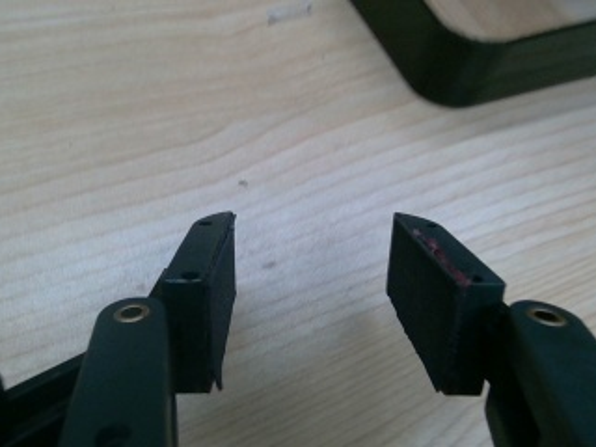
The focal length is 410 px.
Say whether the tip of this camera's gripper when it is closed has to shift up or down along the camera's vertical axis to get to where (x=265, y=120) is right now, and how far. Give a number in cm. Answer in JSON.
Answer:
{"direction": "up", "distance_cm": 4.6}

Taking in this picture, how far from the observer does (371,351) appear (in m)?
0.11

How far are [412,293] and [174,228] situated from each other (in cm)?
7.5

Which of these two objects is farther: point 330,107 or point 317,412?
point 330,107

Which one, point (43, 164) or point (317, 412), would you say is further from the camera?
point (43, 164)

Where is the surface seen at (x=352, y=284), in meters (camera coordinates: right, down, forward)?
(0.016, 0.018, 0.122)

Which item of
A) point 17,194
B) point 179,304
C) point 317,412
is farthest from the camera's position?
point 17,194

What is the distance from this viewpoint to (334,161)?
0.14 m

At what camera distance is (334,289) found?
12.1 cm

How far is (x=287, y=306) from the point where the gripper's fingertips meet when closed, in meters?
0.02

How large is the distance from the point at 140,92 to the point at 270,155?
2.25 inches

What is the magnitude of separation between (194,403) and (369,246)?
2.67 inches

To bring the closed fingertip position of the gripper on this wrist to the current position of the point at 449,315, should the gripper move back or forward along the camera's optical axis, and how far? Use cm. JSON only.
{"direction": "back", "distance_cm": 4.0}

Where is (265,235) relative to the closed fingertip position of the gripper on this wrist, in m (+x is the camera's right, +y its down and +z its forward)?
(-0.013, -0.004, 0.013)

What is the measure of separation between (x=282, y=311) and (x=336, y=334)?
0.054 ft

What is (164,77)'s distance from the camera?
15.4cm

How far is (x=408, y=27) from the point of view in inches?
5.97

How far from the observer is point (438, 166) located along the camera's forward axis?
14.6 centimetres

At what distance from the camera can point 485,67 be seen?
0.14 metres

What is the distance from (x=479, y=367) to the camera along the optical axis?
75mm

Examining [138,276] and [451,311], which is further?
[138,276]

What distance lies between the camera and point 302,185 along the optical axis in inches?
5.39

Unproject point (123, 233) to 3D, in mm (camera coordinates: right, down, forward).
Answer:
(-54, 3, 122)

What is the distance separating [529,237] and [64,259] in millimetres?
146

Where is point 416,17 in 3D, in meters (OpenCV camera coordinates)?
(0.042, -0.073, 0.146)

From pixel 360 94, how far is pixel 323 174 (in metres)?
0.04

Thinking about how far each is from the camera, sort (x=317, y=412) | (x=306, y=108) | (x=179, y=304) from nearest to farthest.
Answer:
(x=179, y=304), (x=317, y=412), (x=306, y=108)
